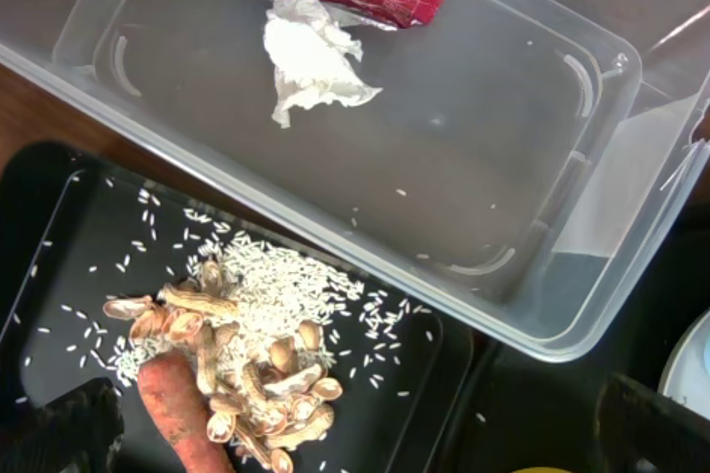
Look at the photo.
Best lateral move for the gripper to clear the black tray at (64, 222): right.
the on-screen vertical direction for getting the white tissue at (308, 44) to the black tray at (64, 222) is down
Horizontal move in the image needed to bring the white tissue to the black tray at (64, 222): left.
